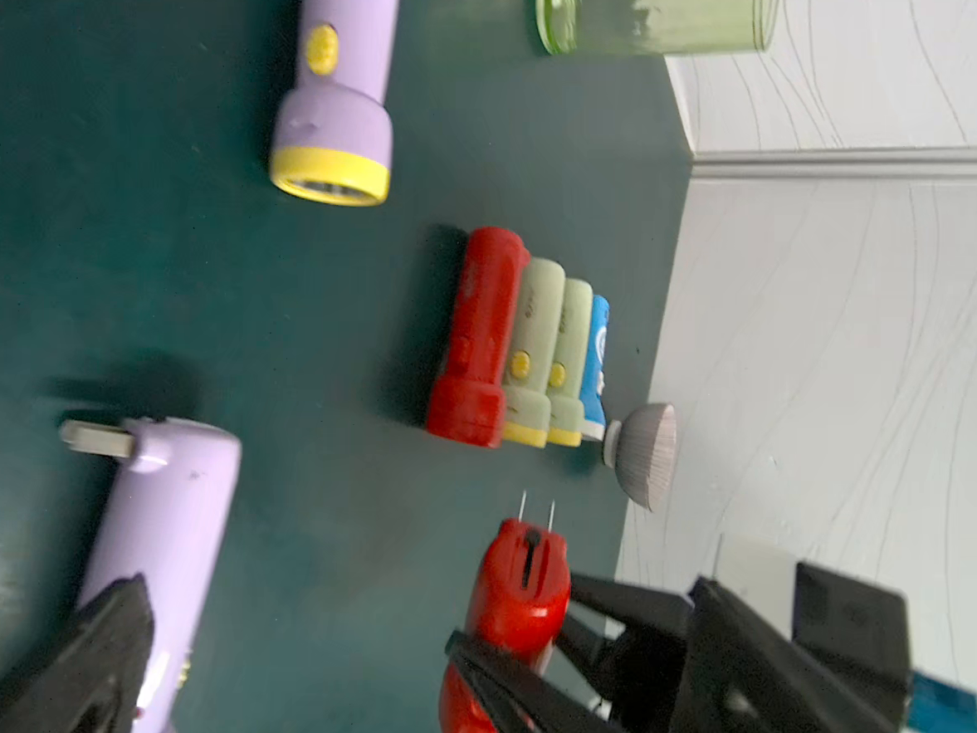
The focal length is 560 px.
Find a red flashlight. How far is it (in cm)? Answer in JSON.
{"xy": [465, 399], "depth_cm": 31.0}
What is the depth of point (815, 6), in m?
0.569
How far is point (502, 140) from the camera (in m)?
0.374
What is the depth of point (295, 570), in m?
0.262
